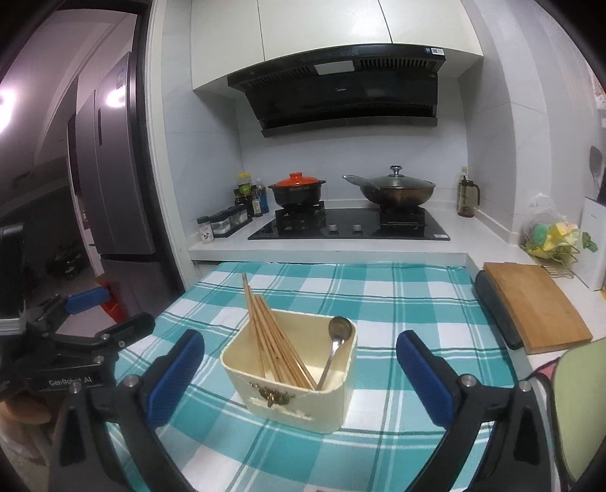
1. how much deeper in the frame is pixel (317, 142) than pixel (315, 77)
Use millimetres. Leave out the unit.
334
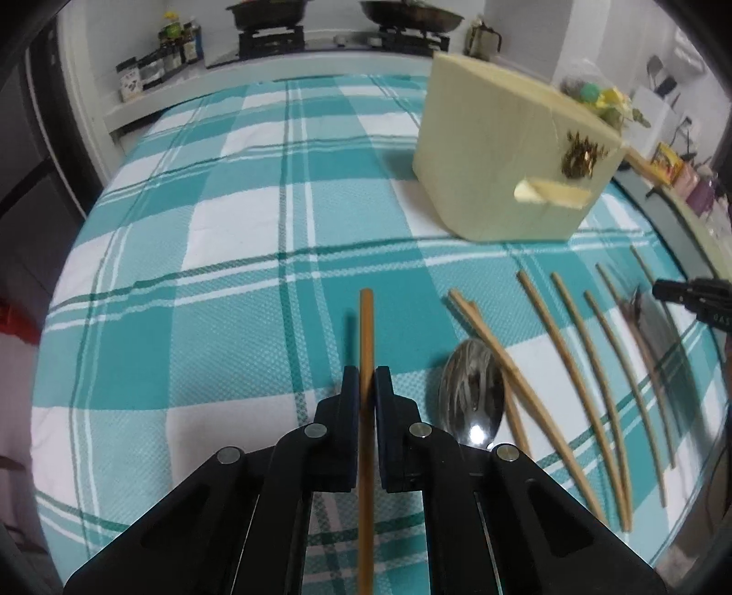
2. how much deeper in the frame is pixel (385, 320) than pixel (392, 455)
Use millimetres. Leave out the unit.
104
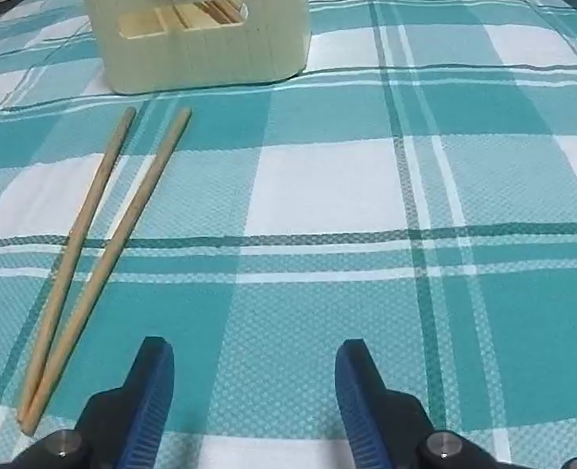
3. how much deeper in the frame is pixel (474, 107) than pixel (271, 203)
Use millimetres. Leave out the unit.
47
